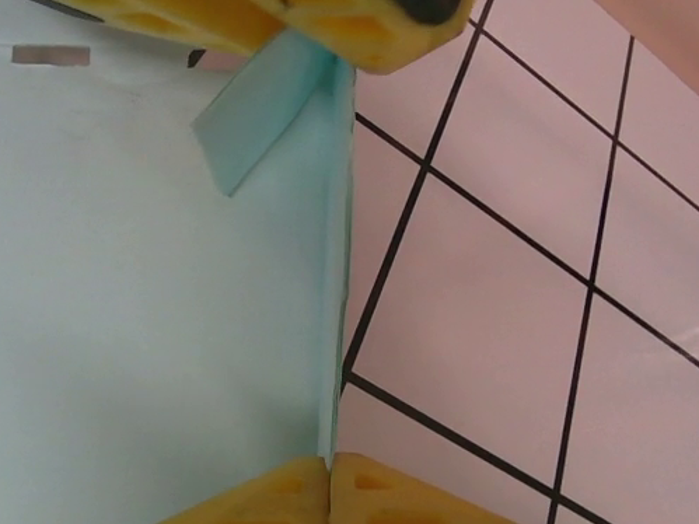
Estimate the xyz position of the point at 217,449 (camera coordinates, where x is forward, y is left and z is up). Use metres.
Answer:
(0.124, 0.030, -0.043)

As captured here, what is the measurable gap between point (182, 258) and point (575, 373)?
182mm

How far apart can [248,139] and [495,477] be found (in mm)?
151

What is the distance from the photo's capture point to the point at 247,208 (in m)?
0.134

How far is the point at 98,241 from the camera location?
0.436 ft

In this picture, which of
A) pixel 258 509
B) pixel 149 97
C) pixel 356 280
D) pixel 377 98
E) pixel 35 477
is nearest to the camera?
pixel 258 509

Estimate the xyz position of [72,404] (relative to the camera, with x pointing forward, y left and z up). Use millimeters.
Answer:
(124, 65, -33)

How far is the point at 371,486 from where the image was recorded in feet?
0.254

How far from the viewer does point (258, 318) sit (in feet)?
0.422

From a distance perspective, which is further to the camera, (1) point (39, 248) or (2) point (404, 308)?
(2) point (404, 308)

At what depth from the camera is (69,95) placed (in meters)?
0.142

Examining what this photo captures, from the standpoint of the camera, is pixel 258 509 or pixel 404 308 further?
pixel 404 308

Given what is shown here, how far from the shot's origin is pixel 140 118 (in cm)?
14.2

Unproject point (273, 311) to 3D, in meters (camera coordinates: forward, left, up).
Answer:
(0.128, 0.018, -0.012)

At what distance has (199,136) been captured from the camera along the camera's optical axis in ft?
0.456

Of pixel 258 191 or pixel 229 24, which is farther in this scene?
pixel 258 191

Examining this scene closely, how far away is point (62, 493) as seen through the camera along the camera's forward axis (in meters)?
0.119

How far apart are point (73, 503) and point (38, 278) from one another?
0.176 ft

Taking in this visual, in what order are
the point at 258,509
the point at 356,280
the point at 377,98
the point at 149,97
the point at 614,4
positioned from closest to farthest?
the point at 258,509 < the point at 149,97 < the point at 356,280 < the point at 377,98 < the point at 614,4

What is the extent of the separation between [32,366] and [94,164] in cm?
5.2

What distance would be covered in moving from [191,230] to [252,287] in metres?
0.022

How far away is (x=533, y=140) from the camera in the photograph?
0.281 metres

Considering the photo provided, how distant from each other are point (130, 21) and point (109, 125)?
56 millimetres
